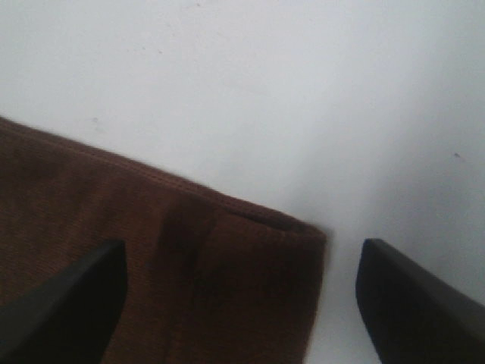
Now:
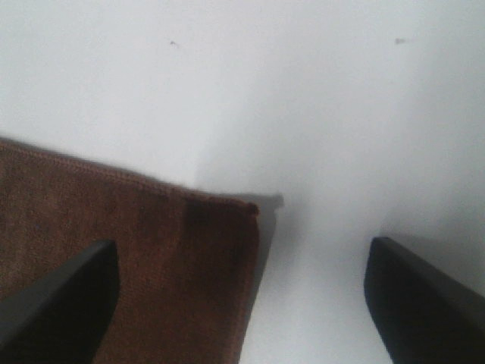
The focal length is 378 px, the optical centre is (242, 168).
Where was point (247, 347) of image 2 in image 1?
out of view
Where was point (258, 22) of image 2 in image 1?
out of view
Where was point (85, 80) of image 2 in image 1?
[337, 160]
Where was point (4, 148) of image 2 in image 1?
[213, 212]
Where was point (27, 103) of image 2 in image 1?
[250, 166]
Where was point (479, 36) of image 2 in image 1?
out of view
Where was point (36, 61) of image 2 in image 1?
[272, 123]
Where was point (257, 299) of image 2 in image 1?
out of view
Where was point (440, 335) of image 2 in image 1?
on the gripper
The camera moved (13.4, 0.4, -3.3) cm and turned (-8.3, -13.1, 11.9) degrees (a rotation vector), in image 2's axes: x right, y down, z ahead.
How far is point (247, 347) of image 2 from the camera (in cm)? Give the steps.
In image 1: out of view, so can't triangulate
Depth by eye ~ 14.1 cm
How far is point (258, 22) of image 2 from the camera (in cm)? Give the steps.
In image 1: out of view, so can't triangulate
Depth by eye ~ 13.7 cm
